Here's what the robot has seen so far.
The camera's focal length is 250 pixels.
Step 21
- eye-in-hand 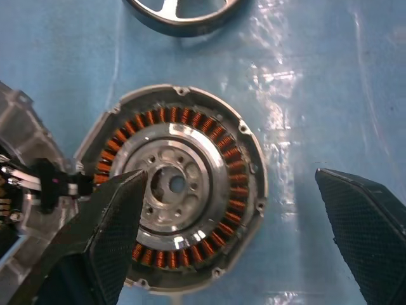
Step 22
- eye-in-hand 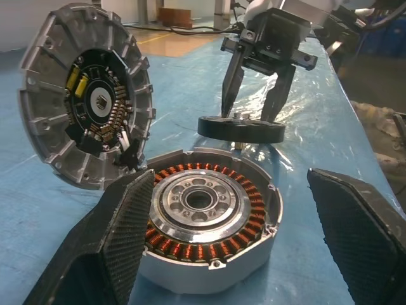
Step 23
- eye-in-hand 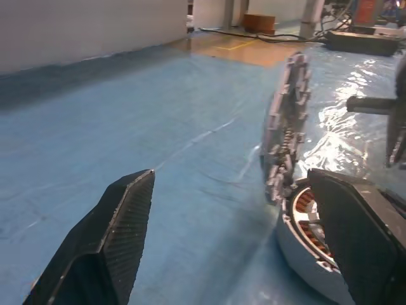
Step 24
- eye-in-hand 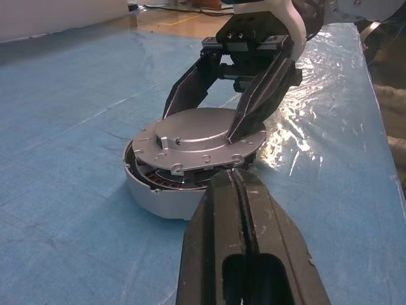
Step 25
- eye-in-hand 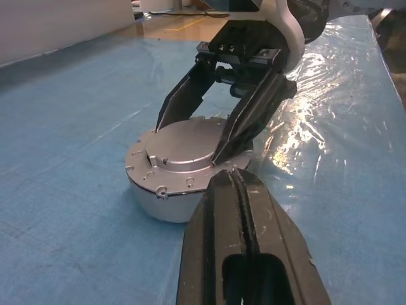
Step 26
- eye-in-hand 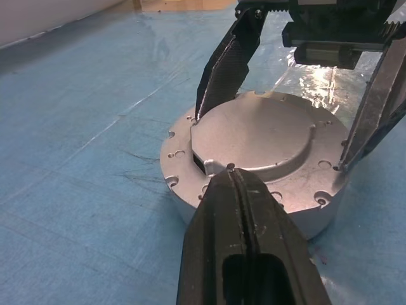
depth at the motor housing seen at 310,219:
0.10 m
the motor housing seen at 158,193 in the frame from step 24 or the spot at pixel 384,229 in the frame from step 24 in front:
the motor housing seen at 158,193 in the frame from step 24
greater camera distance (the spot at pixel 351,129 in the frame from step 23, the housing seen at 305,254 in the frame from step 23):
the spot at pixel 351,129 in the frame from step 23
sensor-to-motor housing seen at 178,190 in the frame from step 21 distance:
0.12 m
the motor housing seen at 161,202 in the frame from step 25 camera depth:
0.15 m
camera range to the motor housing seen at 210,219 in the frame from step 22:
0.13 m
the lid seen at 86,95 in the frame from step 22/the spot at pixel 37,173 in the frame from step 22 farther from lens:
the spot at pixel 37,173 in the frame from step 22
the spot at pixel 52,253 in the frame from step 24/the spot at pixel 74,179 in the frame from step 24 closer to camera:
the spot at pixel 52,253 in the frame from step 24
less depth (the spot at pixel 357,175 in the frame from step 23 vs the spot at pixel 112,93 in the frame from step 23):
the spot at pixel 357,175 in the frame from step 23
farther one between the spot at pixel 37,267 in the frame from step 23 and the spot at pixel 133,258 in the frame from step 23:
the spot at pixel 37,267 in the frame from step 23
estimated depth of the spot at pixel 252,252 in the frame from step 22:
0.11 m
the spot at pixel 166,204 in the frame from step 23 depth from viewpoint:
0.20 m
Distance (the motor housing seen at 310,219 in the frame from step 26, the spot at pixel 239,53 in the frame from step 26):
0.11 m
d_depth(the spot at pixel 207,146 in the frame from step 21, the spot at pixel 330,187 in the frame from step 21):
0.02 m
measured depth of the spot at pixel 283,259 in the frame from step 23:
0.16 m
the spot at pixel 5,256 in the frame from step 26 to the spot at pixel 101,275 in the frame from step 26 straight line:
0.06 m
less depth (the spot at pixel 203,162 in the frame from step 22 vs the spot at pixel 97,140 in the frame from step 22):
the spot at pixel 97,140 in the frame from step 22
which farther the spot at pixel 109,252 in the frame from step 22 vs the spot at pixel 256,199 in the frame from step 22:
the spot at pixel 256,199 in the frame from step 22
